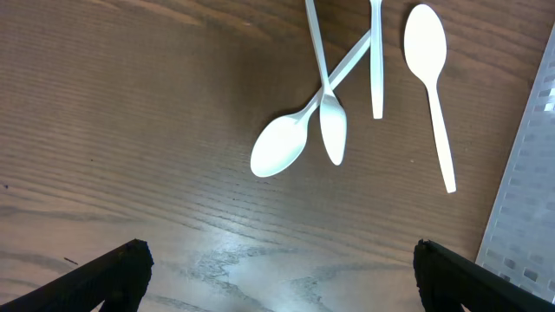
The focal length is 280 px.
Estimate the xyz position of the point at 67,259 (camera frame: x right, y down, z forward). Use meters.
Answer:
(-0.193, 0.094, 0.254)

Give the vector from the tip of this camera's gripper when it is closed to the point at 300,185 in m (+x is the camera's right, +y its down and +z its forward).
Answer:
(0.020, -0.007, 0.161)

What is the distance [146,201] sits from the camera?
25.3 centimetres

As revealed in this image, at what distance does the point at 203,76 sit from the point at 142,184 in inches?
4.35

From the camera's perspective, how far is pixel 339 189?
0.258m

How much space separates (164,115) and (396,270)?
25.7 cm

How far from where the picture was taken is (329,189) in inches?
10.13

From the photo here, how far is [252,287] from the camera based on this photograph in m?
0.260

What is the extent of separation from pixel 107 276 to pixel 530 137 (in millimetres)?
335

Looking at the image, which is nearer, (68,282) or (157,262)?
(68,282)

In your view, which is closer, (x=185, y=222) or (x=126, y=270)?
(x=126, y=270)

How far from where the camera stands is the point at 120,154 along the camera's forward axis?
25.0 cm

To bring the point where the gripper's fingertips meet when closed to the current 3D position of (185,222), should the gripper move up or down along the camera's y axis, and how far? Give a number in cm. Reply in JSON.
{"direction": "down", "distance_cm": 2.6}

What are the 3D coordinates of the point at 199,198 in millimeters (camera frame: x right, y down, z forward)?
(-72, 38, 254)

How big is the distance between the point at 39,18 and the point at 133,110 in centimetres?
11.1

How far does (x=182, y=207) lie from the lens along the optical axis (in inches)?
10.00

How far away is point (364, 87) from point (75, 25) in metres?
0.260

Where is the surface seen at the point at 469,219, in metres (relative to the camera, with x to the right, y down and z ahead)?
(0.179, 0.060, 0.263)

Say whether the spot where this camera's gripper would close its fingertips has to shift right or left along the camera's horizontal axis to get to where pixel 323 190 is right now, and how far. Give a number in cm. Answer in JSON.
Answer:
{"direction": "right", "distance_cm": 4.1}

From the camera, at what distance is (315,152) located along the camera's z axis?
0.255 m

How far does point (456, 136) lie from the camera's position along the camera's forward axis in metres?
0.258

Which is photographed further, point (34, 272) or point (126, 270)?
point (34, 272)

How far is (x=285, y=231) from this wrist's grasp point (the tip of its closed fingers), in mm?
167

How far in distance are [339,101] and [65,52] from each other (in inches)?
9.64

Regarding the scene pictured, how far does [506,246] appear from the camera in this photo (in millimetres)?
243
